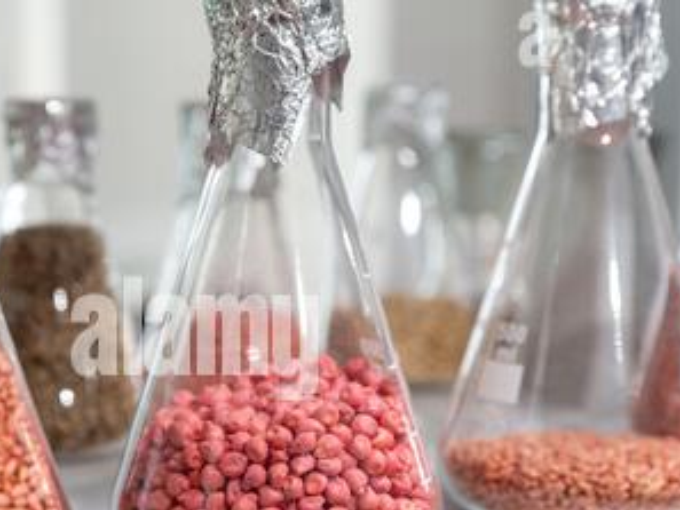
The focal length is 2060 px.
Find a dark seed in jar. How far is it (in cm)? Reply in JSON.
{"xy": [53, 335], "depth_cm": 77.7}
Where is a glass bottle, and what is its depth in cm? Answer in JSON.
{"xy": [62, 277], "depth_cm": 79.1}
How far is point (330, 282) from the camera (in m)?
0.67
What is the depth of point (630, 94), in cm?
72.3
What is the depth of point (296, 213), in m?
0.68
